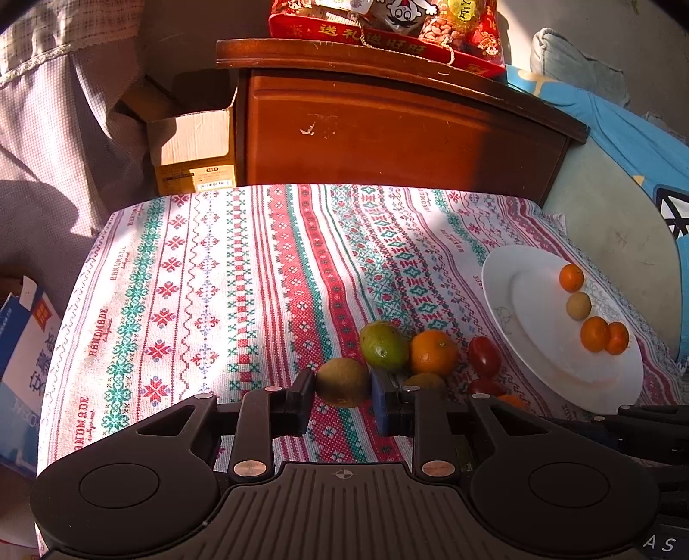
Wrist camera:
Is the brownish-green round fruit at (343, 383) or is the striped cloth at (206, 275) the farther one from the camera? Tell me briefly. Answer: The more distant is the striped cloth.
Is the surface at (241, 216) in excess of 0.14 m from the lens? Answer yes or no. Answer: Yes
Tell me the distance from the viewpoint to the surface at (442, 513). Round it. Tell me briefly. Answer: Looks like 0.05 m.
Along the viewing direction, how far away is the surface at (435, 423)? Round it. Tell me briefly. Answer: Looks like 0.08 m.
How far do you reckon the surface at (574, 408) is from the brownish-green round fruit at (343, 383)? Round it. Tell me briefly. Answer: Roughly 0.19 m.
What's the depth to the surface at (574, 408)? Round it. Tell me briefly. Answer: It's roughly 0.19 m from the lens.
Tell me how much more distant the surface at (184, 57) is than the surface at (545, 134). Round it. Tell me briefly. Answer: 0.14 m farther.
